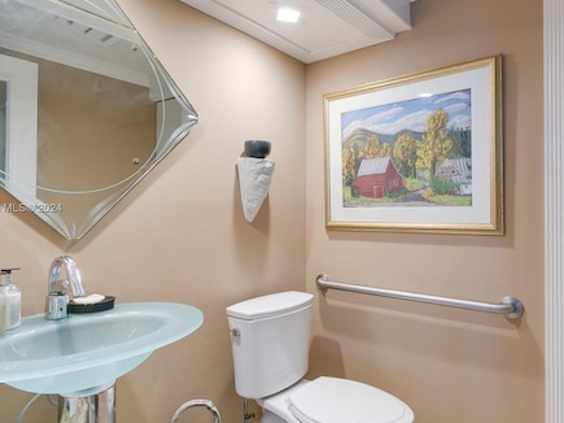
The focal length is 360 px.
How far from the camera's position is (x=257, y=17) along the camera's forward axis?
1591 mm

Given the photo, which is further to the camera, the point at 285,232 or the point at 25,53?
the point at 285,232

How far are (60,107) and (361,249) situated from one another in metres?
1.38

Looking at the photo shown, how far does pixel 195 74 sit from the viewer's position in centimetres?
153

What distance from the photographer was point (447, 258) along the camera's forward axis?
5.03 feet

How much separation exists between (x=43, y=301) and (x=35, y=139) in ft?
1.61

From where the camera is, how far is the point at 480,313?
1443 mm

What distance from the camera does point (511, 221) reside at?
1.38 metres

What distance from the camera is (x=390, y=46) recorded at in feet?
5.61

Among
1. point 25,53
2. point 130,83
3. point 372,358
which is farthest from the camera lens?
point 372,358

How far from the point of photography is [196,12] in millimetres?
1532

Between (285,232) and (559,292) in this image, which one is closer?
(559,292)

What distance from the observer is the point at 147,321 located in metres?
1.17

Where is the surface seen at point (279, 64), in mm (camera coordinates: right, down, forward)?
(-4, -780, 1901)

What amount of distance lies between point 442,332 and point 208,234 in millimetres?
1120

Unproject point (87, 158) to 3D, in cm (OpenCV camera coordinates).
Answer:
(-64, -18, 126)

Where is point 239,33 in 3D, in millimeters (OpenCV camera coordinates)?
(-191, -835, 1696)

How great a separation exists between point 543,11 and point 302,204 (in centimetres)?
136

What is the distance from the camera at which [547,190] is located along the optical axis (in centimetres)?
127

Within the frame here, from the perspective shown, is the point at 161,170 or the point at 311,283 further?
the point at 311,283

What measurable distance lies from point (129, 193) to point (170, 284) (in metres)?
0.38

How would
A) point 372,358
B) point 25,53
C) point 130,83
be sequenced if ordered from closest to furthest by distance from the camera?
1. point 25,53
2. point 130,83
3. point 372,358

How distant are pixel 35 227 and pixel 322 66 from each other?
1535 millimetres
